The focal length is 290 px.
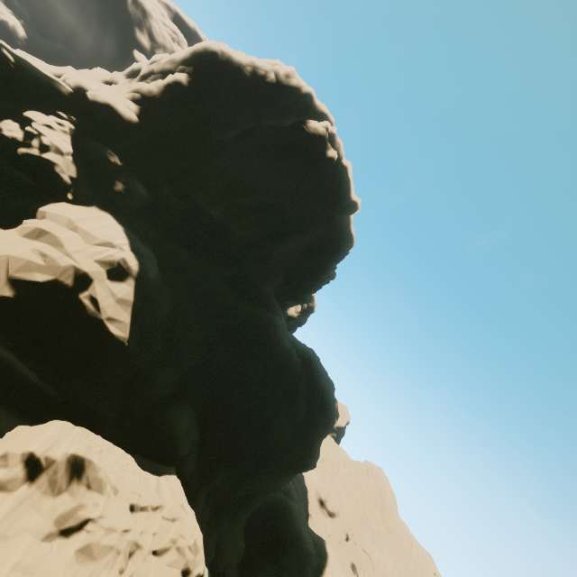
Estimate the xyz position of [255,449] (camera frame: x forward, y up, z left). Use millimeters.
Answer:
(27406, -15288, 3126)

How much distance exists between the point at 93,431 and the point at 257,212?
78.2 feet

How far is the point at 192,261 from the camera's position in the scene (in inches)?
1124

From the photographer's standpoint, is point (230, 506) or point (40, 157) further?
point (230, 506)

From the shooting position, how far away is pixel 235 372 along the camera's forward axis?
104ft

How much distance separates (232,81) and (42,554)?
33323 mm

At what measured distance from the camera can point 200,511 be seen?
958 inches

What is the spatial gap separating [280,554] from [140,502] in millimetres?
26805

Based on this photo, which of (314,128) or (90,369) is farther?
(314,128)

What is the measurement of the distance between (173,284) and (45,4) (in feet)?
359

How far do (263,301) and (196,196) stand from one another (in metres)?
14.5

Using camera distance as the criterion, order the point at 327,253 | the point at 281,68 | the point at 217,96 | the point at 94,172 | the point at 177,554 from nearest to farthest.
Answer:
1. the point at 177,554
2. the point at 94,172
3. the point at 217,96
4. the point at 281,68
5. the point at 327,253

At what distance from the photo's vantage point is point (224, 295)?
31.2 meters

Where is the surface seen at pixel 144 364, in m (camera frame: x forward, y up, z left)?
(21.56, -5.69, 10.75)

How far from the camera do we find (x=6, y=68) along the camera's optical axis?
18016 millimetres

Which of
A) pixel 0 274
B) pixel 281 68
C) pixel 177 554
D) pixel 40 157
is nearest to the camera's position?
pixel 177 554

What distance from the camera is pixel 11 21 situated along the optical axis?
67.2 m

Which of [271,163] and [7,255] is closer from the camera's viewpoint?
[7,255]

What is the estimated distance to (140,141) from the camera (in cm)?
2472

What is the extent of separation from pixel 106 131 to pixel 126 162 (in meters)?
2.63

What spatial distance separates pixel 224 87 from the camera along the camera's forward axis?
87.7 ft

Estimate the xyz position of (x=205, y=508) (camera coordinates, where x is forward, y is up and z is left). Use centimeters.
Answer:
(2561, -1949, 740)

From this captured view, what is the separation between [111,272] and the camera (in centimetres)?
1933
